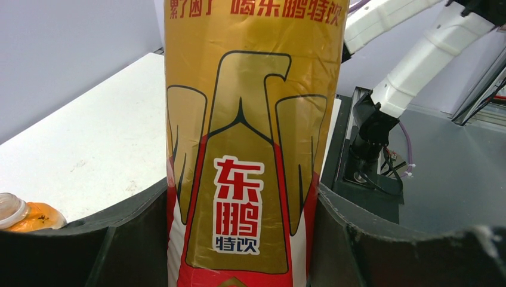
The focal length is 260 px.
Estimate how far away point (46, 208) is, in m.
0.281
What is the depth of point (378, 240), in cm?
5.3
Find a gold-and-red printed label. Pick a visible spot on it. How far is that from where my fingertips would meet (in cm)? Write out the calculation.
Where the fingertips would meet: pixel (242, 176), depth ≈ 14.9 cm
Gold-and-red printed label: pixel (250, 119), depth ≈ 7.9 cm
Forward = object depth − fingertip depth = 7.9 − 14.9 = -7.0 cm
Right of the fingertips ≈ 0.5 cm
Down from the fingertips ≈ -2.5 cm
Total distance = √(forward² + right² + down²) = √((-7.0)² + 0.5² + (-2.5)²) = 7.4 cm
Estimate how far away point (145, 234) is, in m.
0.088
